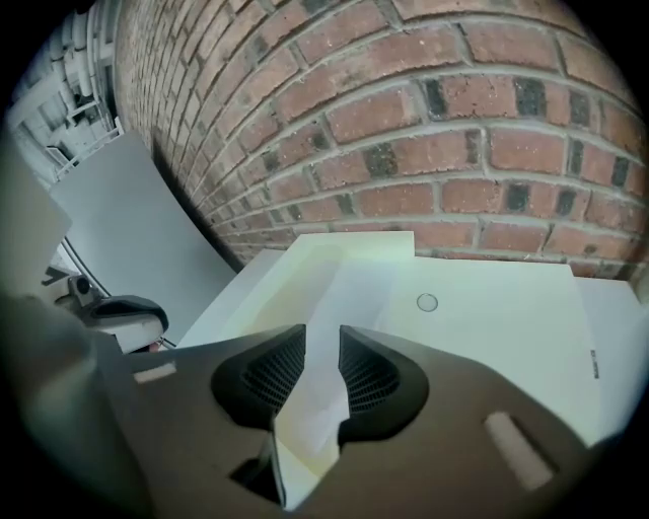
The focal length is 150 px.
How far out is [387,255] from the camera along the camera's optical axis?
0.872 feet

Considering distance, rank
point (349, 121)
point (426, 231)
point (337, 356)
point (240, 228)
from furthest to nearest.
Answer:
point (240, 228) → point (426, 231) → point (337, 356) → point (349, 121)

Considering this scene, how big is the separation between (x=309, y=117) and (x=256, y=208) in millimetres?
276

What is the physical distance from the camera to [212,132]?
25.3 cm

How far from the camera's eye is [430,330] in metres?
0.157

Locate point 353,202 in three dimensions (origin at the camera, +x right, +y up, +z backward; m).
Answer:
(0.049, 0.084, -0.240)

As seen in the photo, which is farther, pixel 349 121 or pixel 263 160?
pixel 263 160

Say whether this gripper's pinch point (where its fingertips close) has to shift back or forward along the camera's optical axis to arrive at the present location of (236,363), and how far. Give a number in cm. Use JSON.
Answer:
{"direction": "back", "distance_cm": 5.6}

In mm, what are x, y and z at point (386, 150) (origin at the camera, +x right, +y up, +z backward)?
(79, 129, -162)

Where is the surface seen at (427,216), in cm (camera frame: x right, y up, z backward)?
(15.0, 5.4, -19.3)

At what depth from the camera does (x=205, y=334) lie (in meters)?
0.315

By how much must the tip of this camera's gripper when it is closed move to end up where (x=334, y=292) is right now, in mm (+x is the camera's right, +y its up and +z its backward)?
(26, -16, -160)

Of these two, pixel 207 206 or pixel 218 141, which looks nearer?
pixel 218 141

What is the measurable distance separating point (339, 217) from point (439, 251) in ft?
0.605

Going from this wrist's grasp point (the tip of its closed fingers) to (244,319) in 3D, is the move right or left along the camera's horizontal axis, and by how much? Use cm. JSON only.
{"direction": "left", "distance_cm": 12.2}

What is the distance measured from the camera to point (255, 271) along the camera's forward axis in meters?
0.444

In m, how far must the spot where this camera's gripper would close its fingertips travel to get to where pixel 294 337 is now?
0.017

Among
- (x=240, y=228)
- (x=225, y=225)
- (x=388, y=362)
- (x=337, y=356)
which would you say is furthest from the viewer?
(x=225, y=225)

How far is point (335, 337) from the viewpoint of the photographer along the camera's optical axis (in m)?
0.205

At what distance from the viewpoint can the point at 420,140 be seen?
0.440ft

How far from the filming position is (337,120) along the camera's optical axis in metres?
0.160

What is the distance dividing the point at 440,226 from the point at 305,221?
25.2cm

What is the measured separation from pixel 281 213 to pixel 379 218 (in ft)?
0.731

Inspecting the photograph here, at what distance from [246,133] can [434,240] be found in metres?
0.381

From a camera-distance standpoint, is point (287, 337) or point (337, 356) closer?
point (287, 337)

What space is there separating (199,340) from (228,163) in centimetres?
45.6

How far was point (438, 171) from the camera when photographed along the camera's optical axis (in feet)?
0.481
